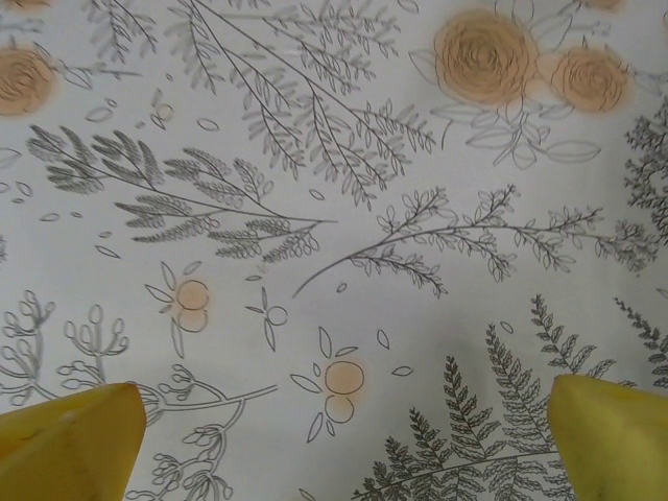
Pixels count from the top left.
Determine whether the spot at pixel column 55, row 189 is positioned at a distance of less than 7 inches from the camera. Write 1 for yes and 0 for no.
1

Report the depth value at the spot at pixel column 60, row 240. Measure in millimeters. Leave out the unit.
139

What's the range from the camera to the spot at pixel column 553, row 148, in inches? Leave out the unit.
5.9

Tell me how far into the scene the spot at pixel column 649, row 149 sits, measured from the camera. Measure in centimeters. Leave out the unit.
15.1

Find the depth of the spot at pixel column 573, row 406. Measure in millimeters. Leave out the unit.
85

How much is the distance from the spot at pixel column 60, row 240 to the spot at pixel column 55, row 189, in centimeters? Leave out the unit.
1.9

